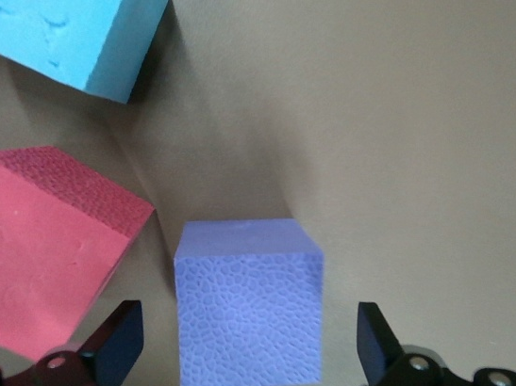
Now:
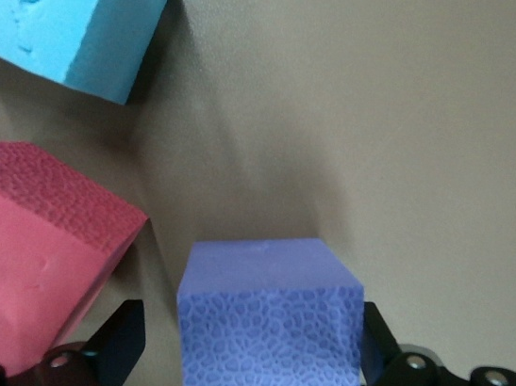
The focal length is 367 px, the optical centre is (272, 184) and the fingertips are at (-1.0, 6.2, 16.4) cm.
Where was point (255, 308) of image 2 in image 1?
[237, 270]
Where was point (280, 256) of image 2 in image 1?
[259, 232]
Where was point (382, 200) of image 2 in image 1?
[347, 186]
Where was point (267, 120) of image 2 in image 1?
[249, 117]
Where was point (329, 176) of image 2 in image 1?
[302, 165]
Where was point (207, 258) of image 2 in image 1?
[197, 233]
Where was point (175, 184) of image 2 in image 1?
[170, 172]
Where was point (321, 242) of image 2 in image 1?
[294, 221]
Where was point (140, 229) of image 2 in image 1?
[148, 217]
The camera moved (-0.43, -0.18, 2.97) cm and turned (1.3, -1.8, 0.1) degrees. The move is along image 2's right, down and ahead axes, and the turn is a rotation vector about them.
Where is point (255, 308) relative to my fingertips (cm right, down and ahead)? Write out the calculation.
Same point in image 1: (237, 270)
Lens distortion: small
Corrected for the turn = (237, 270) rotated by (-1.3, 1.8, -0.1) degrees = (249, 279)
Shift in y = 279 - 308 = -29 px
Pixels from centre = 279 - 184 = 95 px
Depth = (focal length × move down - pixels from centre × move ahead) / shift = (367 × (-0.18) - 95 × 2.97) / (-29) = (-66.06 - 282.15) / (-29) = -348.21 / (-29) = 12.0 cm
Right of the camera = (x - centre x) × depth / focal length = (255 - 272) × 12.0 / 367 = -0.6 cm
Down from the camera = (y - centre y) × depth / focal length = (308 - 184) × 12.0 / 367 = 4.1 cm
From the fingertips = (right, down, depth) - fingertips = (-0.6, 4.1, 12.0) - (-1.0, 6.2, 16.4) = (0.4, -2.1, -4.4) cm
Between the fingers? no
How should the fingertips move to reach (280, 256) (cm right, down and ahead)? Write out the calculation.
Same point in image 1: (259, 232)
Lens distortion: small
Corrected for the turn = (259, 232) rotated by (-1.3, 1.8, -0.1) degrees = (271, 240)
Shift in y = 240 - 256 = -16 px
Pixels from centre = 240 - 184 = 56 px
Depth = (focal length × move down - pixels from centre × move ahead) / shift = (367 × (-0.18) - 56 × 2.97) / (-16) = (-66.06 - 166.32) / (-16) = -232.38 / (-16) = 14.5 cm
Right of the camera = (x - centre x) × depth / focal length = (280 - 272) × 14.5 / 367 = 0.3 cm
Down from the camera = (y - centre y) × depth / focal length = (256 - 184) × 14.5 / 367 = 2.8 cm
From the fingertips = (right, down, depth) - fingertips = (0.3, 2.8, 14.5) - (-1.0, 6.2, 16.4) = (1.3, -3.4, -1.9) cm
Between the fingers? no
